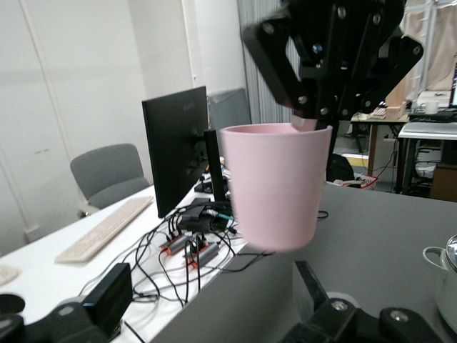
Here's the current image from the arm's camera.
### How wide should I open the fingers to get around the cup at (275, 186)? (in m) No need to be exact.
About 0.08 m.

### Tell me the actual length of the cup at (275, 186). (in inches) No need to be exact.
About 5 in.

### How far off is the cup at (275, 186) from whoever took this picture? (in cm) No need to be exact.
About 21 cm.

